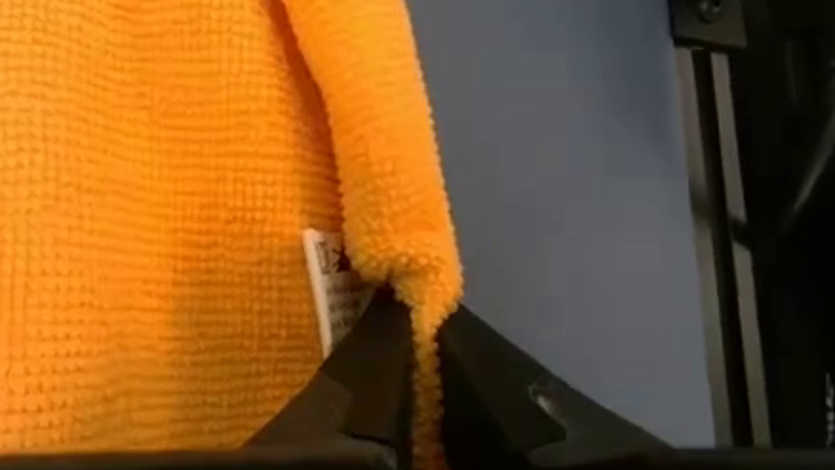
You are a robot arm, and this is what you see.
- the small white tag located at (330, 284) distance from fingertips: 0.8 inches
